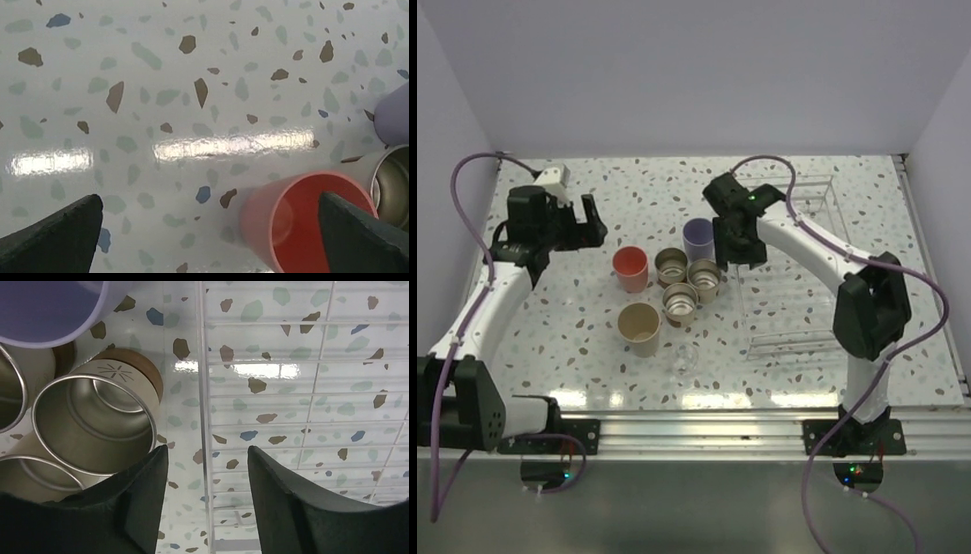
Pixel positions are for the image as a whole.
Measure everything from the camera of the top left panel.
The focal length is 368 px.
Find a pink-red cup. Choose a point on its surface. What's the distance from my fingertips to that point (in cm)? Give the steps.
Where the fingertips would meet: pixel (210, 198), depth ≈ 14.8 cm
Pink-red cup: pixel (300, 229), depth ≈ 31.9 cm
Ahead = object depth - fingertip depth = 31.9 - 14.8 = 17.1 cm
Right of the fingertips ≈ 6.9 cm
Down from the fingertips ≈ 5.5 cm
Distance = √(ahead² + right² + down²) = √(17.1² + 6.9² + 5.5²) = 19.2 cm
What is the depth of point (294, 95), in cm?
35.2
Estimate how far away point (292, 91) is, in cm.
35.2
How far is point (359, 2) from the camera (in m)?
0.39
